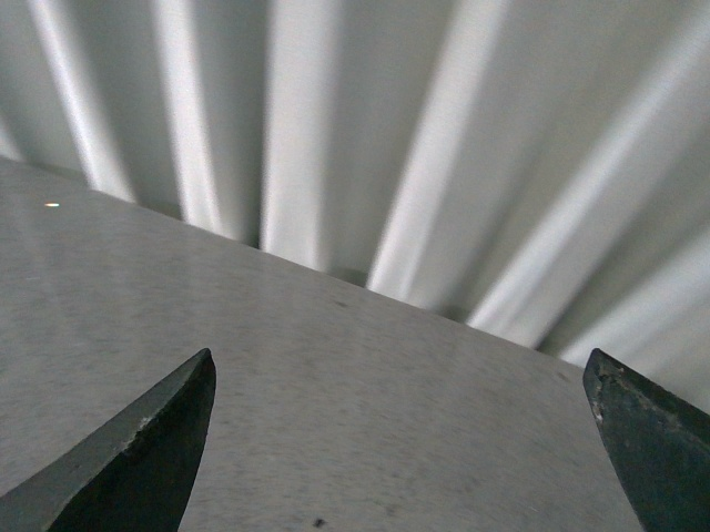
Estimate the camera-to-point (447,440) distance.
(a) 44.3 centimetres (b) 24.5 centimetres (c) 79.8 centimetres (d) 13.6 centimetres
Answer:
a
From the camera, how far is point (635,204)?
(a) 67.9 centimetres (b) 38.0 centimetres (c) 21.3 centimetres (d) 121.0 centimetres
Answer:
b
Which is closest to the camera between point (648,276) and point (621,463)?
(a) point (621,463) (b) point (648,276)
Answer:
a
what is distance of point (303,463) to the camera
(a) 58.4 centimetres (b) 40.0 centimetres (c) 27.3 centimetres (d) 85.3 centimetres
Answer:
b
